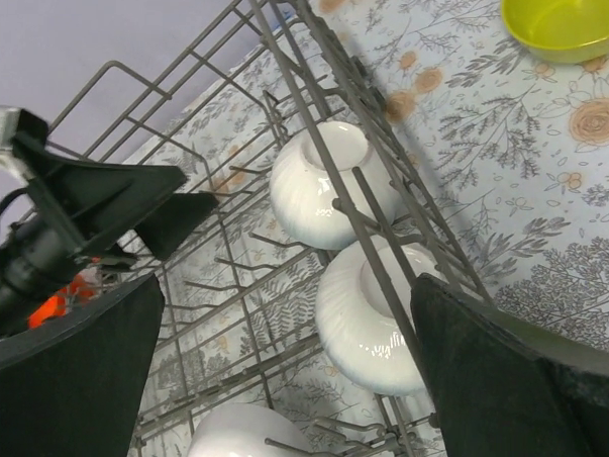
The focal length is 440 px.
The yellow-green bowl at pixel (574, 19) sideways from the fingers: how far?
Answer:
24.8 cm to the right.
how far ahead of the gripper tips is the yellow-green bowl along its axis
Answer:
29.7 cm.
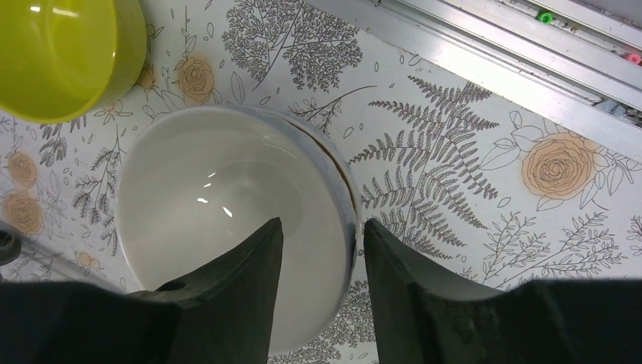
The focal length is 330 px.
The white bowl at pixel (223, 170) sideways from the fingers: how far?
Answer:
5.3 cm to the left.
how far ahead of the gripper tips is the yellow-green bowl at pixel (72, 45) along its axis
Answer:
13.5 cm.
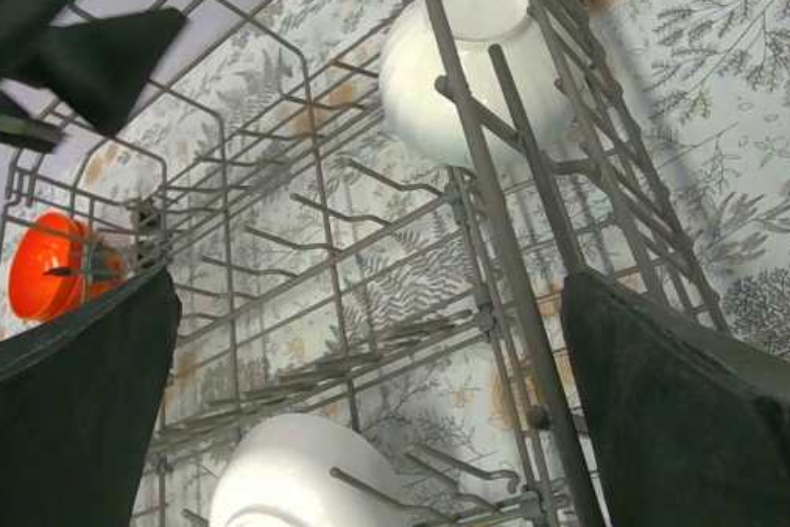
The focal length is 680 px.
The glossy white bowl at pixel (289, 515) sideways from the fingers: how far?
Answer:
3.9 cm to the left.
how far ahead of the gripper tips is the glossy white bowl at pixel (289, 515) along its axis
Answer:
0.9 cm.
